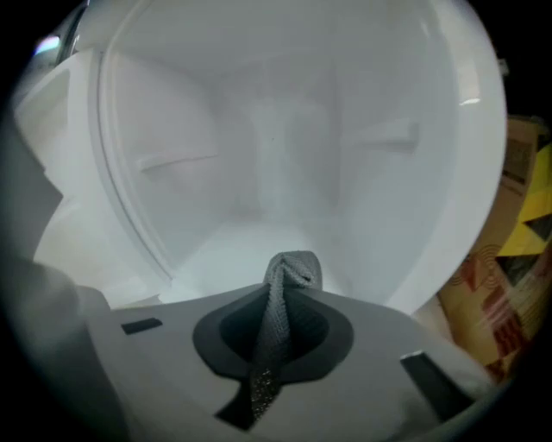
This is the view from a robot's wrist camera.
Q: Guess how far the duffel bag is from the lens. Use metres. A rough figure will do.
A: not found
